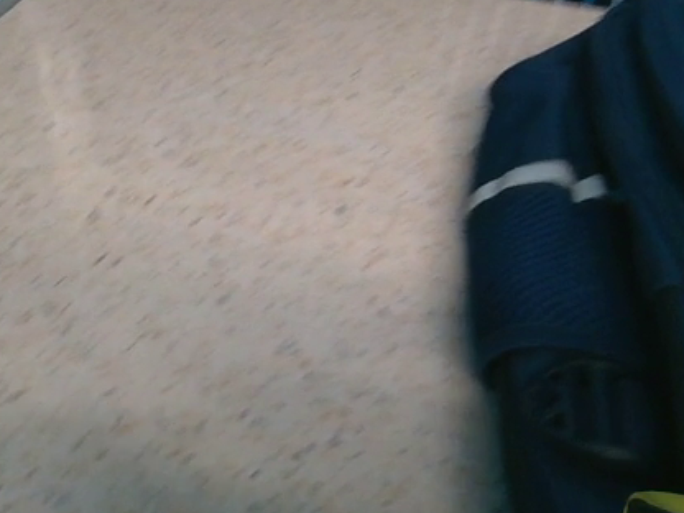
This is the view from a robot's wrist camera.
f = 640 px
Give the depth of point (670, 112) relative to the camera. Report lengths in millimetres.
228 mm.
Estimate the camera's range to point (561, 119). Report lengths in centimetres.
26.6 cm.
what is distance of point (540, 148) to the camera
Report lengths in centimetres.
25.6 cm.
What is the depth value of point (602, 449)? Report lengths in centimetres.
16.8 cm.
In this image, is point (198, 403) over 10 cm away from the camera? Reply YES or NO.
YES.
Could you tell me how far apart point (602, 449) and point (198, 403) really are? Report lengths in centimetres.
11.9 cm.
